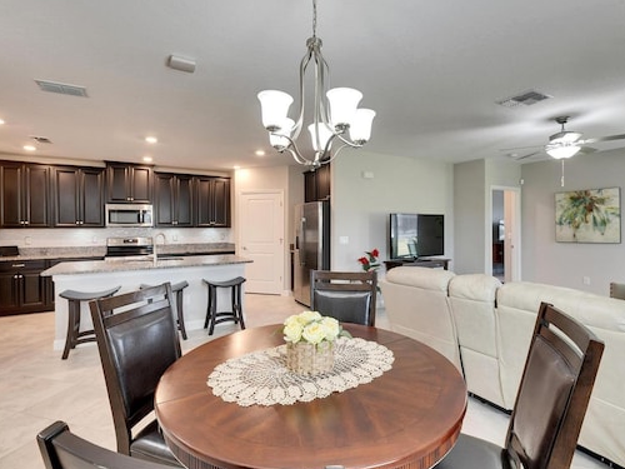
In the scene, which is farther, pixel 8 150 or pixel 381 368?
pixel 8 150

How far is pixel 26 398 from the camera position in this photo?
281cm

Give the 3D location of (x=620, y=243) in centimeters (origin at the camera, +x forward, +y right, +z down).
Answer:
(552, 484, 13)

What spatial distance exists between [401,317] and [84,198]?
18.4ft

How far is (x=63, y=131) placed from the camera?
168 inches

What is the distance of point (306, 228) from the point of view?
5.84 metres

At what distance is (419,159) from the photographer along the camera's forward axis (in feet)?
20.4

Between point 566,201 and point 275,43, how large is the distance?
6.16 metres

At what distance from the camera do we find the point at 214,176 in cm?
704

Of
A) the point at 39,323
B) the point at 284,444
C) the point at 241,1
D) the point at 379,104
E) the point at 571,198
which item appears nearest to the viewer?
the point at 284,444

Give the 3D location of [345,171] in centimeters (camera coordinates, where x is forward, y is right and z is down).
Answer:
(550, 52, -99)

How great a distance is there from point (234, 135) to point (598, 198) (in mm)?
5850

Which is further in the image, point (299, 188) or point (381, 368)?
point (299, 188)

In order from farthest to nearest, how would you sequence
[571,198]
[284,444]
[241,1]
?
1. [571,198]
2. [241,1]
3. [284,444]

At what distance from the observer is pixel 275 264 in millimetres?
6875

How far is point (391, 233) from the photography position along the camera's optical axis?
5.62m

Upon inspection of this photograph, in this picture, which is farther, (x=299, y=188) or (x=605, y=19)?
(x=299, y=188)

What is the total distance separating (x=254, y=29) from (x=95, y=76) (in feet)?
4.91

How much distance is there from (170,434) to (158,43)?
2.27m

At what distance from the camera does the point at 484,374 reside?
2.51m

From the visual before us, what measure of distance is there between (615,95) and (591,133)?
163cm

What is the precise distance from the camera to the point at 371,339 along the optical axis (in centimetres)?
178

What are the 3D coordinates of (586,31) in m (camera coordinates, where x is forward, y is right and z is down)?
(2.15, 1.72, -1.27)
